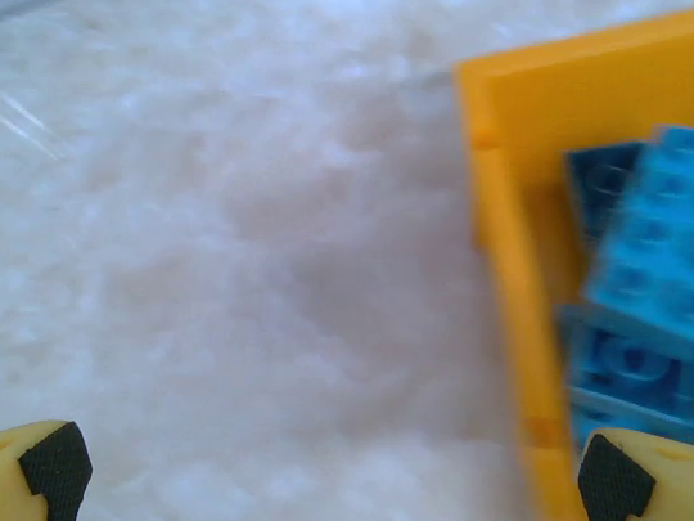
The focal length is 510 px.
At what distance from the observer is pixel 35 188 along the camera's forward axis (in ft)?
1.057

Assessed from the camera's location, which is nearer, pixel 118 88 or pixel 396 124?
pixel 396 124

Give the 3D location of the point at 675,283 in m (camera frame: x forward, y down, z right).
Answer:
(0.141, 0.006, 0.090)

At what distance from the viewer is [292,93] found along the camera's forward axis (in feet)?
0.977

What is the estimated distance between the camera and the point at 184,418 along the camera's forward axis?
0.234 meters

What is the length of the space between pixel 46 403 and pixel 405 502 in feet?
0.624

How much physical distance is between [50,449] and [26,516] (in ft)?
0.034

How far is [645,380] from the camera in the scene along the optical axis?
0.497ft

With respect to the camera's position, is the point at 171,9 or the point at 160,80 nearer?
the point at 160,80

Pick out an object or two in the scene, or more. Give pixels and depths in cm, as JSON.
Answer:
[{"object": "blue bricks", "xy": [670, 250], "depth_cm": 14.5}, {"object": "orange bin", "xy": [509, 288], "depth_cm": 14.5}]

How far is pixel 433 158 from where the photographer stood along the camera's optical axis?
0.844 feet

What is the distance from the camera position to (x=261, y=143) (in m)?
0.289

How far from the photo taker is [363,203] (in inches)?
10.11

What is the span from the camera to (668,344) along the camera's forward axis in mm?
143

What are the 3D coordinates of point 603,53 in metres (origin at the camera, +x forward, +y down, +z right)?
(0.166, -0.067, 0.083)

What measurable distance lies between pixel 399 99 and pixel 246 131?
90 millimetres

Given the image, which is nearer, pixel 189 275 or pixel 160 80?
pixel 189 275

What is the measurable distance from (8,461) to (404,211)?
0.660 feet
